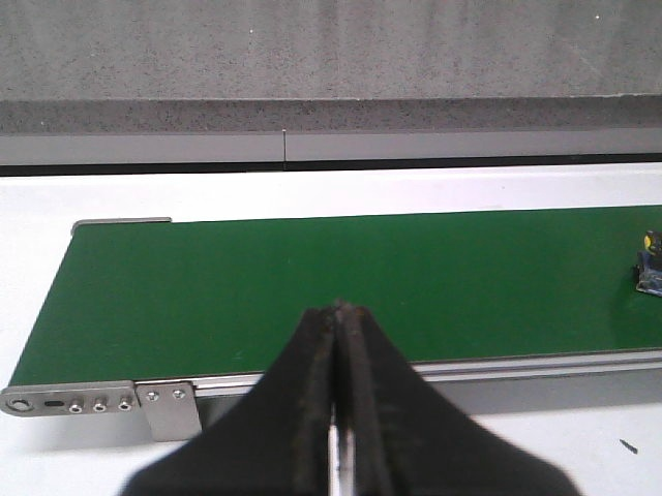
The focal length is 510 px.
Prompt: camera to the point at x=555, y=175 distance pls
(1) 125.2 cm
(2) 88.0 cm
(3) 61.8 cm
Response: (3)

Prompt: Which of these two is further from the camera: the point at x=524, y=396, the point at x=127, y=181?
(1) the point at x=127, y=181
(2) the point at x=524, y=396
Response: (1)

Prompt: I want the one farther from the camera, the point at x=296, y=347 or the point at x=277, y=165.
(1) the point at x=296, y=347
(2) the point at x=277, y=165
Response: (2)

Prompt: Depth-wise, which is further back, the point at x=502, y=26 or the point at x=372, y=180?
(1) the point at x=502, y=26
(2) the point at x=372, y=180
Response: (1)

Prompt: In three-dimensional space, how far apart are the point at x=524, y=396 and the point at x=555, y=175?
(1) 32.2 cm
(2) 20.3 cm
Response: (1)

Prompt: Give me the direct distance from the point at x=296, y=347 to the point at x=277, y=165.
(1) 52.4 cm
(2) 33.7 cm
Response: (1)

